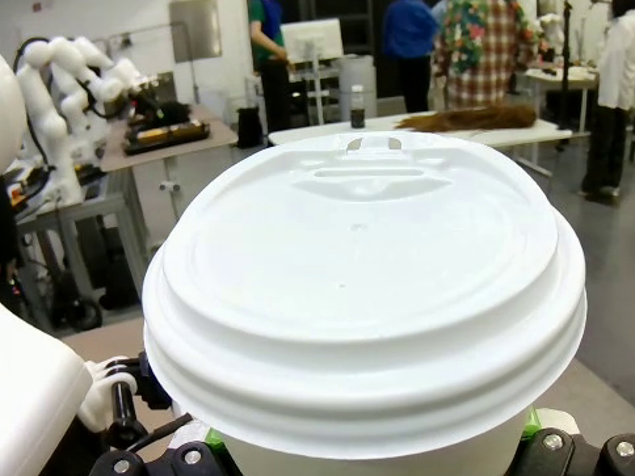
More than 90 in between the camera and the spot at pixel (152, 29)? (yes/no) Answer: Yes.
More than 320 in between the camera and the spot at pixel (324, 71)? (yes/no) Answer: No.
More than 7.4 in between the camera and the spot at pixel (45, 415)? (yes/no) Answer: No.
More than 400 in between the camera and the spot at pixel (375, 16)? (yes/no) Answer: No.
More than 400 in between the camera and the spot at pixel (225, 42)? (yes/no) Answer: No.
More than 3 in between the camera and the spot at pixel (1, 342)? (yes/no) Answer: Yes.
